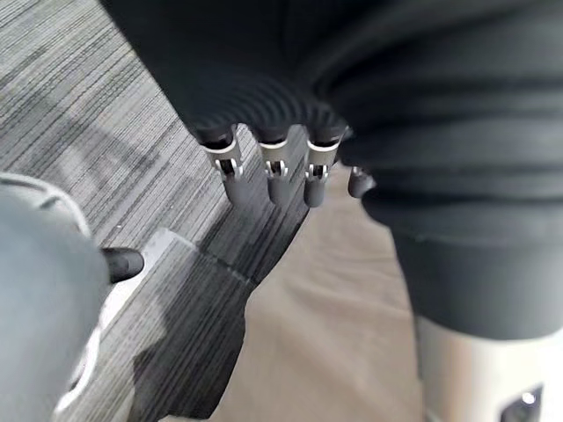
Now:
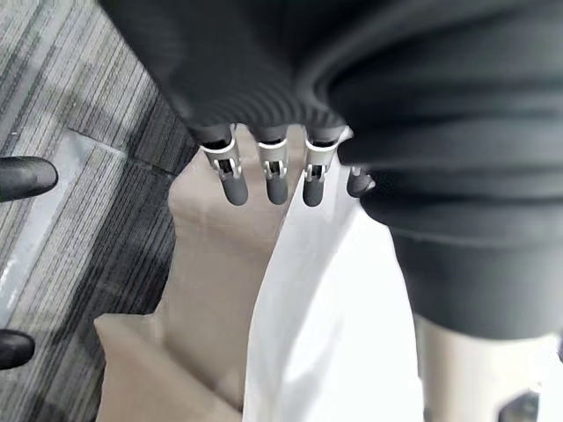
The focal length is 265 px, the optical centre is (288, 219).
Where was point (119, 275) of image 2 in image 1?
[167, 364]
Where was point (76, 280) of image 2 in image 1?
[128, 364]
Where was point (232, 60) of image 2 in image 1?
on the gripper
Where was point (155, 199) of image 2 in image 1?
[213, 288]
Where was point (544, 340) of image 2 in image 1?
on the gripper
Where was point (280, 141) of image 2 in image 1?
on the gripper
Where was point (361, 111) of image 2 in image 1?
on the gripper
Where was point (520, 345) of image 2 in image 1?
on the gripper
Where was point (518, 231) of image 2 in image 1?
on the gripper
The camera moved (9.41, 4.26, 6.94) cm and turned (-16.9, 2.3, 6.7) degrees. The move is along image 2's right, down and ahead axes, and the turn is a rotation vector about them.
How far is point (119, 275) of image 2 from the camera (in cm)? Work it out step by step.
In image 1: (167, 364)
Lens distortion: small
Corrected for the turn = (167, 364) rotated by (16.9, -2.3, -6.7) degrees = (180, 288)
Disparity in x = 180 − 119 = 61 px
Pixels from centre = 180 − 288 = -108 px
Depth = (focal length × move right − pixels from centre × move ahead) ÷ disparity = (265 × 9.41 − (-108) × 6.94) ÷ 61 = (2493.65 − (-749.52)) ÷ 61 = 3243.17 ÷ 61 = 53.2 cm
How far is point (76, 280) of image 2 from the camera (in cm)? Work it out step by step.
In image 1: (128, 364)
Lens distortion: small
Corrected for the turn = (128, 364) rotated by (16.9, -2.3, -6.7) degrees = (145, 292)
Disparity in x = 145 − 76 = 69 px
Pixels from centre = 145 − 288 = -143 px
Depth = (focal length × move right − pixels from centre × move ahead) ÷ disparity = (265 × 9.41 − (-143) × 6.94) ÷ 69 = (2493.65 − (-992.42)) ÷ 69 = 3486.07 ÷ 69 = 50.5 cm
